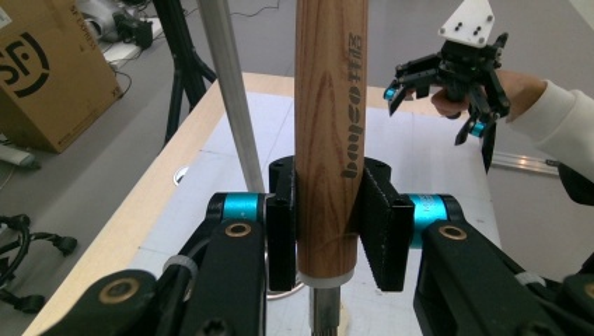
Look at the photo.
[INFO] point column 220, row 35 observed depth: 196 millimetres.
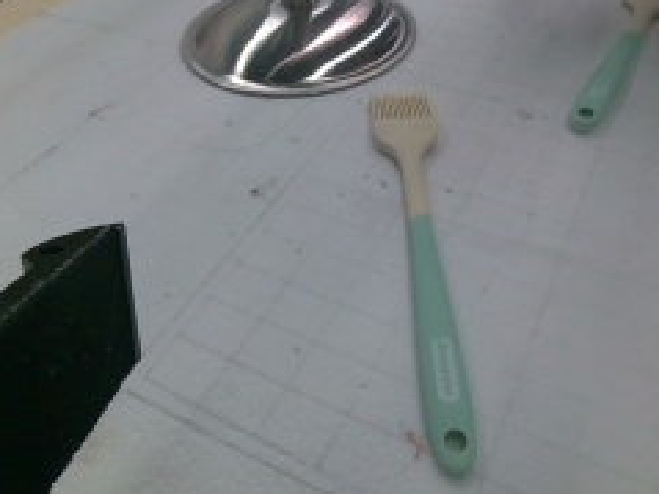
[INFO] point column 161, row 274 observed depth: 249 millimetres.
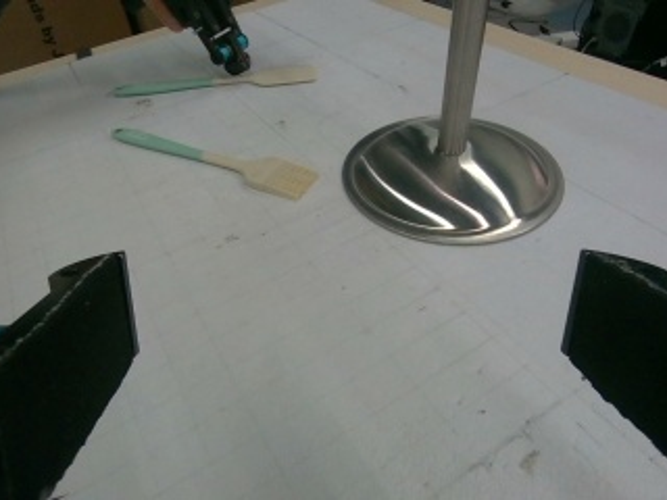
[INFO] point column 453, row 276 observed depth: 258 millimetres.
